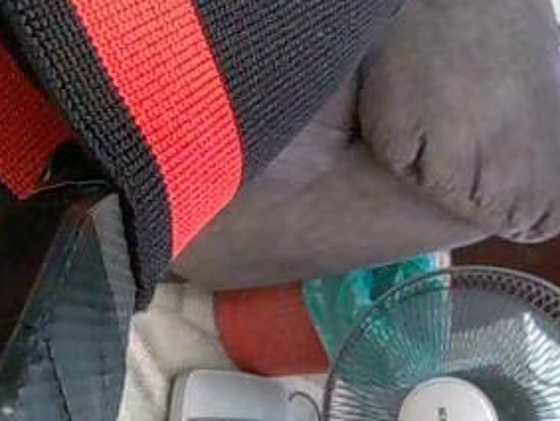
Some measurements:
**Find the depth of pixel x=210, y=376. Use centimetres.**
106.0 cm

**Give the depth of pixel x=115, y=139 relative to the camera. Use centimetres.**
8.5 cm

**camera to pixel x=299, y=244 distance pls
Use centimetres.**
90.7 cm

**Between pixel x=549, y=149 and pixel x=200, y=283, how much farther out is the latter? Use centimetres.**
23.2 cm

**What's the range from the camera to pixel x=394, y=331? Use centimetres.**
94.8 cm

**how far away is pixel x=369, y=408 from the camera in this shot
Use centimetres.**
91.1 cm

